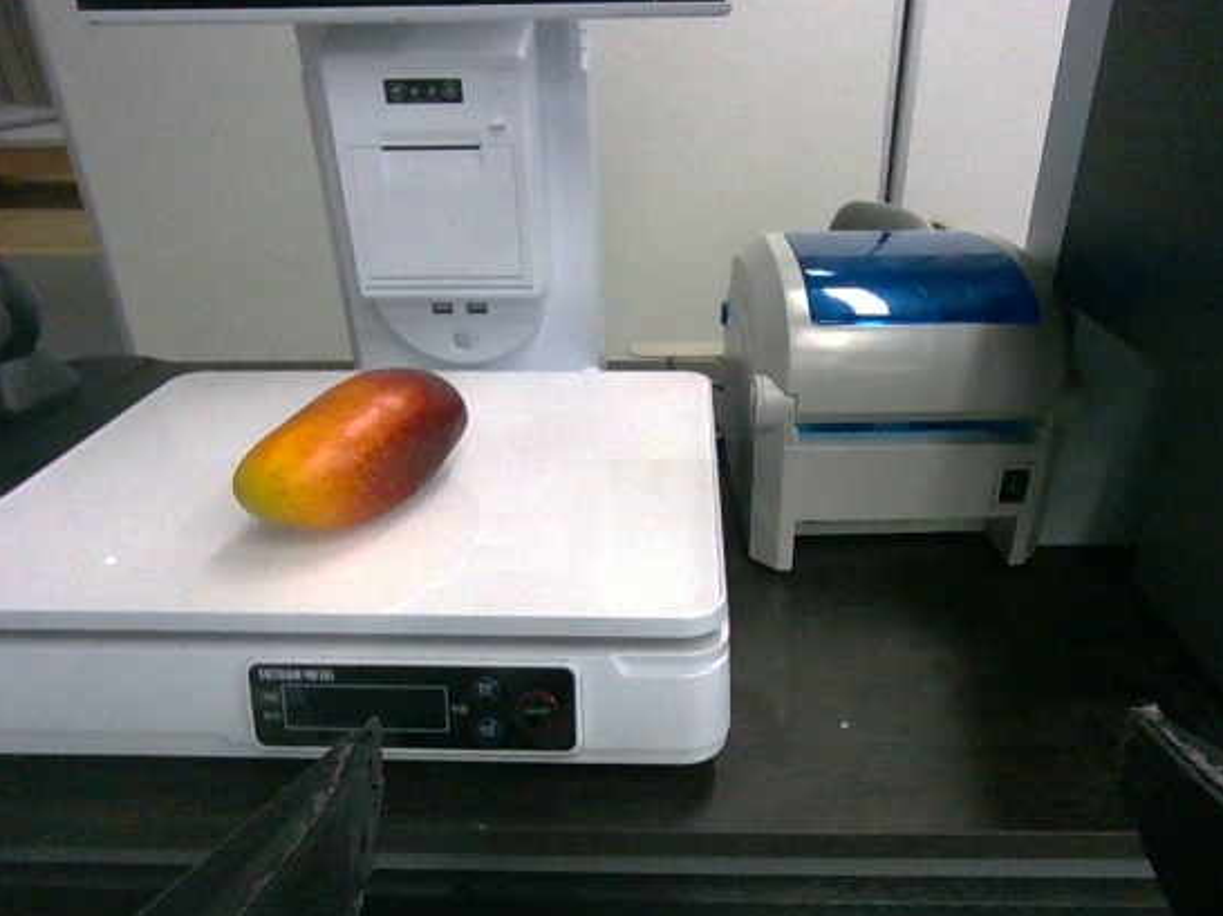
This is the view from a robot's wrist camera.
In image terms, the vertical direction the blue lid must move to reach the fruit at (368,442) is down.
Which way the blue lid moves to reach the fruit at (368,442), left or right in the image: left.
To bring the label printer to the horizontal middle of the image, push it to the left.
